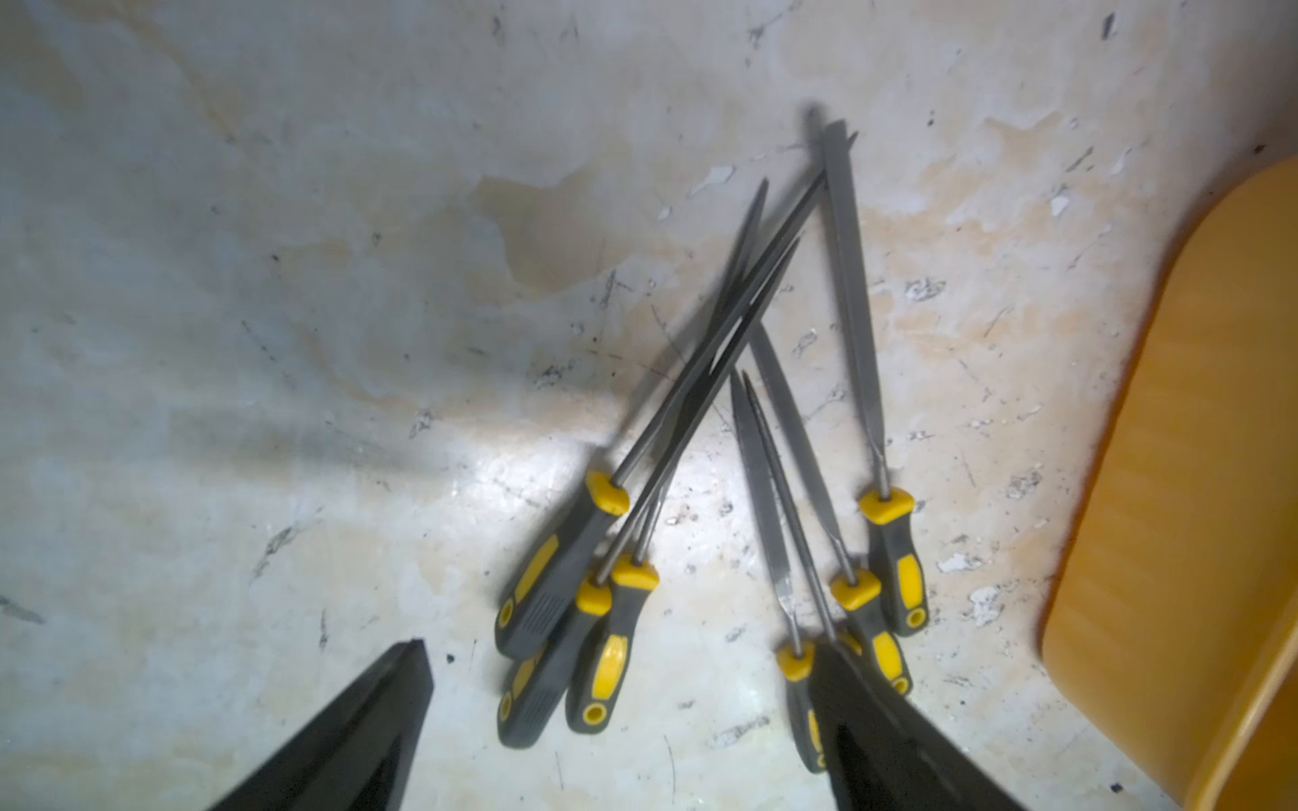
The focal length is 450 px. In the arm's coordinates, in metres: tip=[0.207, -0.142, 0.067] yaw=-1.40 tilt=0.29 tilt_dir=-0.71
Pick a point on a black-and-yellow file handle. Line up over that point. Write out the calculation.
Black-and-yellow file handle: at (543, 589)
Going straight down, the gripper lands at: (598, 543)
Offset right in the image ≈ -0.017 m
Offset up in the image ≈ -0.011 m
Image right, in the arm's axes = (cos(yaw), sin(yaw)) = (cos(-1.40), sin(-1.40)) = (0.170, -0.985)
Image up, in the arm's axes = (-sin(yaw), cos(yaw)) = (0.985, 0.170)
Move = offset right × image right + offset up × image up = -0.017 × (0.170, -0.985) + (-0.011) × (0.985, 0.170) = (-0.014, 0.015) m
Goal = tip + move = (0.207, -0.142) + (-0.014, 0.015) = (0.193, -0.127) m
Distance to move = √((-0.014)² + 0.015²) = 0.021 m
Lined up before moving (within 0.02 m)? 0.021 ≥ 0.02, so no
